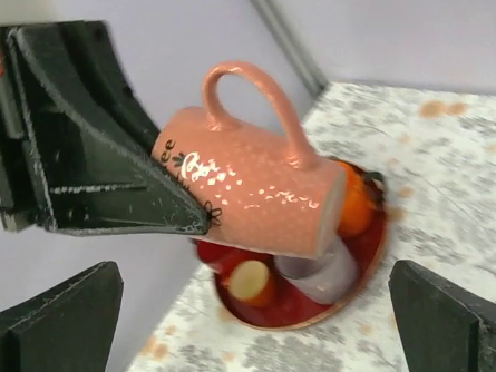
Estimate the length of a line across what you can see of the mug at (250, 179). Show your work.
Actual size ≈ 9.4 cm
Edges: (195, 107), (311, 258)
Size in the image = sqrt((311 - 195)^2 + (258 - 107)^2) = 190 px
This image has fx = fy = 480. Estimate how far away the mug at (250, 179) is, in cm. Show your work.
Distance from the camera = focal length * actual size / size in the image = 480 * 9.4 / 190 = 23.7 cm
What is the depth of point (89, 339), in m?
0.124
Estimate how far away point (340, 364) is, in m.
0.610
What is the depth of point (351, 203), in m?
0.658
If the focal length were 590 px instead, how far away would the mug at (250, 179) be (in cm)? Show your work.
Distance from the camera = focal length * actual size / size in the image = 590 * 9.4 / 190 = 29.2 cm
